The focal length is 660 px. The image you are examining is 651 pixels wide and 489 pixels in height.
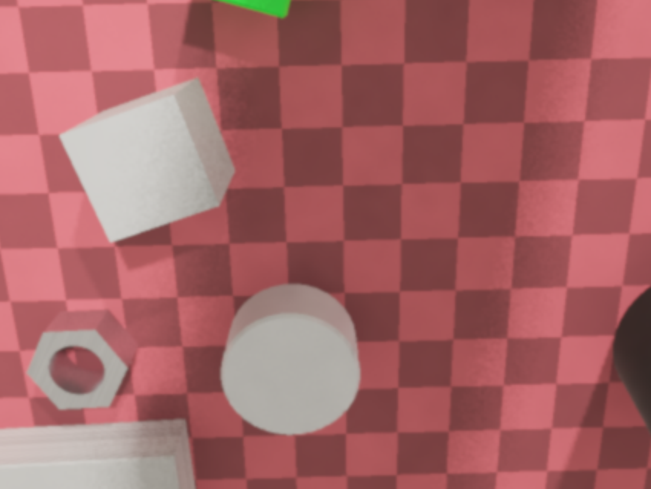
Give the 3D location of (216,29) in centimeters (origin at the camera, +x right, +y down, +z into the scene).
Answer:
(-3.6, -7.1, 21.8)

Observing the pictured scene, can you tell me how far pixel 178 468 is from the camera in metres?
0.25

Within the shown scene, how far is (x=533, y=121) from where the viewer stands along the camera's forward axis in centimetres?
23.0

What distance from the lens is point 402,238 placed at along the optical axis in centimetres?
24.5

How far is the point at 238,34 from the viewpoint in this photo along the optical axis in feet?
0.72

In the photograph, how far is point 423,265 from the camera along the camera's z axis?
249 mm

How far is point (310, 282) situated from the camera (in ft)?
0.82

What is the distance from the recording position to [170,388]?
0.872ft

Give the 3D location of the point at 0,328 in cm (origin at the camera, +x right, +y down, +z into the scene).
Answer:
(-12.5, 3.2, 25.5)

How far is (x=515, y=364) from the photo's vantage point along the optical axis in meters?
0.26
